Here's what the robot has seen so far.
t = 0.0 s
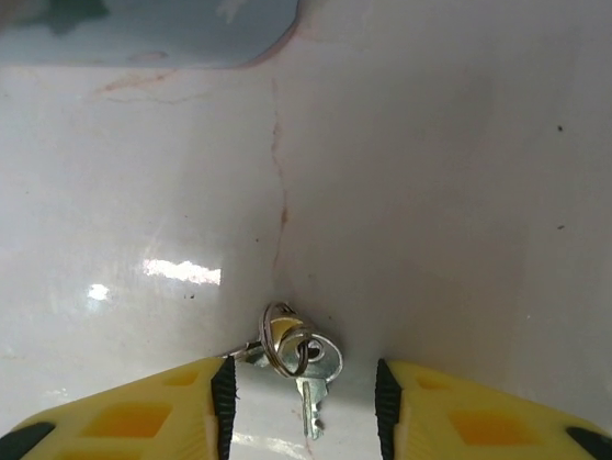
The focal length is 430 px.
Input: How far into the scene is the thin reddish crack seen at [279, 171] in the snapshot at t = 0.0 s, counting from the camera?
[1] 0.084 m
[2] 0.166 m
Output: 1
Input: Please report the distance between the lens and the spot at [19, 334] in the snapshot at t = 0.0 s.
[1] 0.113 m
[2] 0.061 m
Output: 1
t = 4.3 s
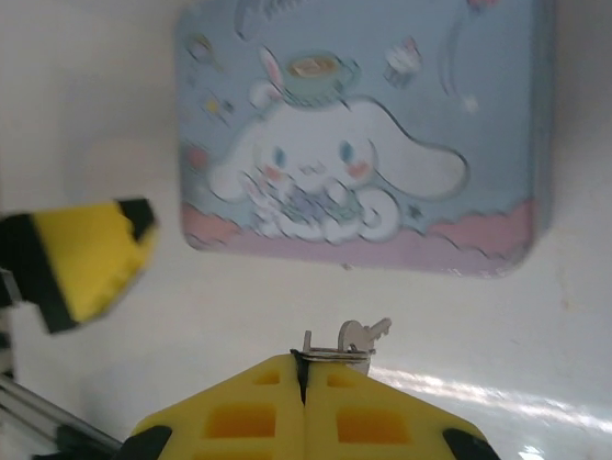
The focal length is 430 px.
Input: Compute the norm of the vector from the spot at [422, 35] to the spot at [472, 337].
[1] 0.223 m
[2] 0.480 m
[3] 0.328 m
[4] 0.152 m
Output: 4
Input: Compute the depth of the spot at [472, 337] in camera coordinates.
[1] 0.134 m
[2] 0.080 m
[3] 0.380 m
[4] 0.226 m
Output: 4
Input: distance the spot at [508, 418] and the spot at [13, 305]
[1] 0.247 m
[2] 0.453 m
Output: 1
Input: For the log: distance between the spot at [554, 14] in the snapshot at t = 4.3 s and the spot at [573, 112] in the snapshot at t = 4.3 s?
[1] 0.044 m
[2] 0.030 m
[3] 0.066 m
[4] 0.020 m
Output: 1
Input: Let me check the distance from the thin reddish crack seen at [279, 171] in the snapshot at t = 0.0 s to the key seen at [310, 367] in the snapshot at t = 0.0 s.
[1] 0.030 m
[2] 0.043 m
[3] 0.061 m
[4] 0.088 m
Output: 2
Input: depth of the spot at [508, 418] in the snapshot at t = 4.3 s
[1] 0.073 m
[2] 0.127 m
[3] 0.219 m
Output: 3
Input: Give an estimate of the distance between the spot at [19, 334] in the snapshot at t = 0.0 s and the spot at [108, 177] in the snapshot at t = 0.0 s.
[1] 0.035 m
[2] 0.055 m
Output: 2
